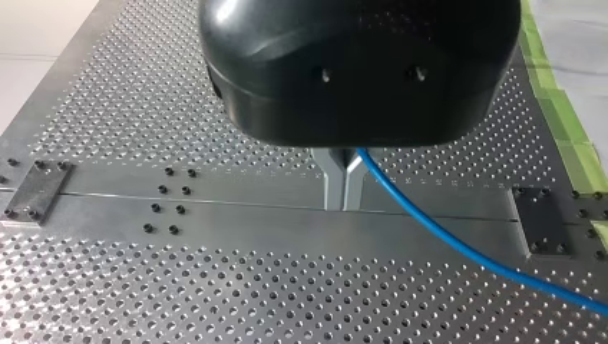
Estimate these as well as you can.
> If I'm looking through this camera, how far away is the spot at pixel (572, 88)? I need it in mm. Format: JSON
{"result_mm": 714}
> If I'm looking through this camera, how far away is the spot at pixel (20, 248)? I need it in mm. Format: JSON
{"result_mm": 505}
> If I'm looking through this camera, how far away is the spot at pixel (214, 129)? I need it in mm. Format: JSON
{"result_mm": 639}
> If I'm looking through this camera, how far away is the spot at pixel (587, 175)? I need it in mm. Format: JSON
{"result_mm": 590}
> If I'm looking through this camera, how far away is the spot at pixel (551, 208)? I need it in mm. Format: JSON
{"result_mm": 549}
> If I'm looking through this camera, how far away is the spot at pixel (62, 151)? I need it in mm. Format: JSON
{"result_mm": 606}
